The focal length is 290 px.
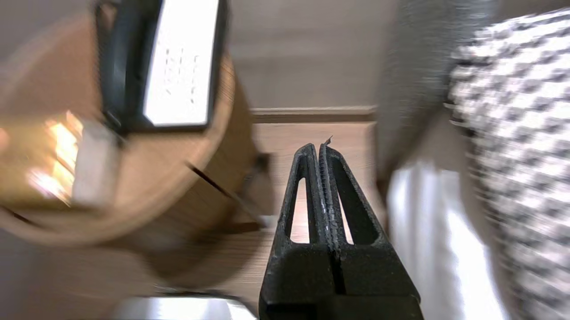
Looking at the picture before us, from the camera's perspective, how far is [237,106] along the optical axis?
407 millimetres

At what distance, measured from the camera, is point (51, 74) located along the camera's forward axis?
461mm

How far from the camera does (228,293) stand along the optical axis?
81.8 centimetres

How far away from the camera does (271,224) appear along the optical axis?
2.899 feet

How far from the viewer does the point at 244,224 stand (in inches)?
35.79

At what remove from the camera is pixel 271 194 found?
3.096ft

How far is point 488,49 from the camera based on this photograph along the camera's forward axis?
0.877 ft

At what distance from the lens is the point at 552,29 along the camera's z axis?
0.275 metres
